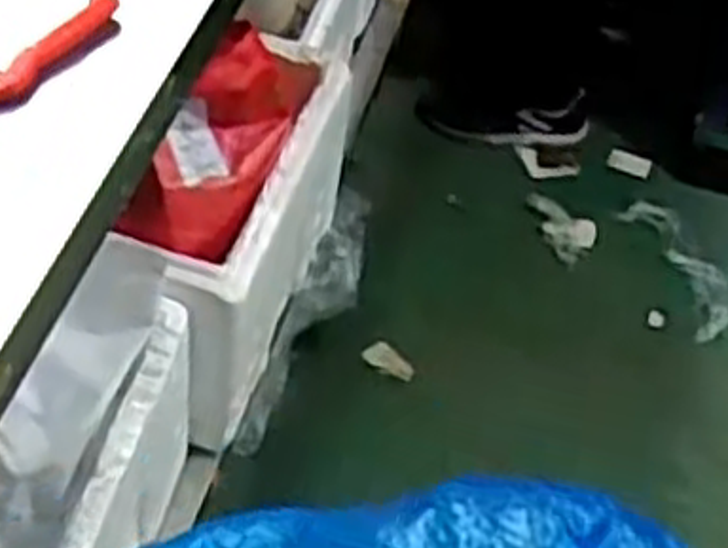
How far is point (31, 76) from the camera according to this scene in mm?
699

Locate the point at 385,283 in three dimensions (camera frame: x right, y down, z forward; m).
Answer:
(0.028, 0.012, 1.700)

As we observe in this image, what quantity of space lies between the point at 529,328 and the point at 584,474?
0.196 meters

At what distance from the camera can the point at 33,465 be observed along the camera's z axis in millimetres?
1021

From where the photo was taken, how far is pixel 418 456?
158.1 centimetres

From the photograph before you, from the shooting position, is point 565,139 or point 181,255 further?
point 565,139

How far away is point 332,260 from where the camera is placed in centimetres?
156.8

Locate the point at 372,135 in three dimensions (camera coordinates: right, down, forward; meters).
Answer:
(0.012, -0.201, 1.878)

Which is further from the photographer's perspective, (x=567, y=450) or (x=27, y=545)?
(x=567, y=450)

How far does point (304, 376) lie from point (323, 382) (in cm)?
2.5

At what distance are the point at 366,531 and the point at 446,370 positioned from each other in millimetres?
1103

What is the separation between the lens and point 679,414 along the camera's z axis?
165.3cm

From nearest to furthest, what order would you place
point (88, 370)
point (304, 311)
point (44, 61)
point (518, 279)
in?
point (44, 61)
point (88, 370)
point (304, 311)
point (518, 279)

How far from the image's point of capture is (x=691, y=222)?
1.816 metres

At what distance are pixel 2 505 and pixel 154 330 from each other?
0.601 ft

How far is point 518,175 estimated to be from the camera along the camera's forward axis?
6.114 ft

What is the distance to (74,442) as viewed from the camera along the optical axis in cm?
102.9

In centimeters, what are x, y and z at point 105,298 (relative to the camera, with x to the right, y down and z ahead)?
(-20.7, 2.0, 103.2)

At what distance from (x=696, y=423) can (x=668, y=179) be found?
1.276ft

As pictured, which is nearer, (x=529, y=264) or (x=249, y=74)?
(x=249, y=74)

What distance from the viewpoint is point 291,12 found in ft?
5.264

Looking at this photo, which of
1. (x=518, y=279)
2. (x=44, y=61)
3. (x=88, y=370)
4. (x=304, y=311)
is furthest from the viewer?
(x=518, y=279)

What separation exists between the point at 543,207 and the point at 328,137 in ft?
1.946
